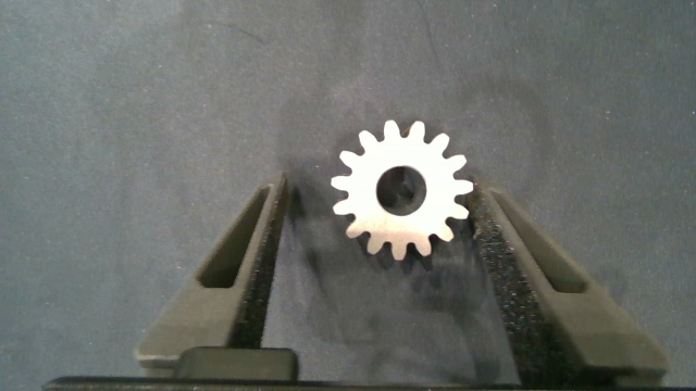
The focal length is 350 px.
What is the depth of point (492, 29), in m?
0.125
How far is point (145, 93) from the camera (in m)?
0.130
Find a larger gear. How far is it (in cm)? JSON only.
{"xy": [399, 151], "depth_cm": 11.2}
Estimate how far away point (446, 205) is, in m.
0.111
